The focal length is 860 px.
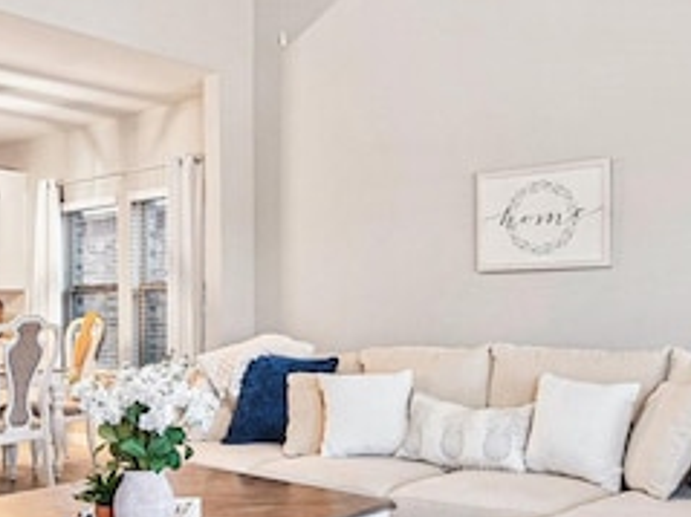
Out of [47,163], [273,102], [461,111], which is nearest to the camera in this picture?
[461,111]

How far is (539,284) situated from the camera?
4.31m

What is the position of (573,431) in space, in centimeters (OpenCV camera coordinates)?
(87, 67, 332)

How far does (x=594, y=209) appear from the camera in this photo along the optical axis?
13.6 ft

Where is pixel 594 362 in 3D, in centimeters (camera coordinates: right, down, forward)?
(104, 45, 367)

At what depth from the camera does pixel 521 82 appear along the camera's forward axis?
442cm

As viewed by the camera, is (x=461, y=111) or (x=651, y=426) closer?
(x=651, y=426)

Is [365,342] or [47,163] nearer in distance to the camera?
[365,342]

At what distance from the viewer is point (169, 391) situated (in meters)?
2.32

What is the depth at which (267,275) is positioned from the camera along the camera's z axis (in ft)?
18.0

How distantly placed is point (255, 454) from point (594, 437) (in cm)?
152

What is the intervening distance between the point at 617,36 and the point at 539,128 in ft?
1.79

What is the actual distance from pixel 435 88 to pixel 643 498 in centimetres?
252

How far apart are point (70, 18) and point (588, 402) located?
320 cm

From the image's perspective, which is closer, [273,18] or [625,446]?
[625,446]

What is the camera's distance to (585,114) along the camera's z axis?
13.8 ft

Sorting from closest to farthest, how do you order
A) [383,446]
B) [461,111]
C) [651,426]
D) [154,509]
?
[154,509], [651,426], [383,446], [461,111]

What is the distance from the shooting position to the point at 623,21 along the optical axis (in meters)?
4.12

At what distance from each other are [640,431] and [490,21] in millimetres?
2304

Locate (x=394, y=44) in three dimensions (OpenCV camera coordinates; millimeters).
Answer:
(265, -1198, 4909)

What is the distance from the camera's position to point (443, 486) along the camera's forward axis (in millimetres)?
3251

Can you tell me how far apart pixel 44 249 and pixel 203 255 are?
7.48 feet

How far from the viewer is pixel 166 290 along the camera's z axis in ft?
21.4
